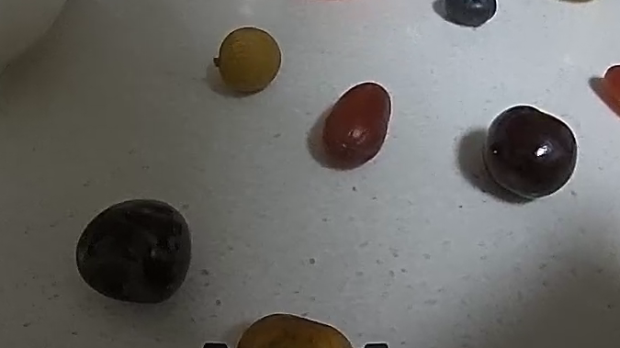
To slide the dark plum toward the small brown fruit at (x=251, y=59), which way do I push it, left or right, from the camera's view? left
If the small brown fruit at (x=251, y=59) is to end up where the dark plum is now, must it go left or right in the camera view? right
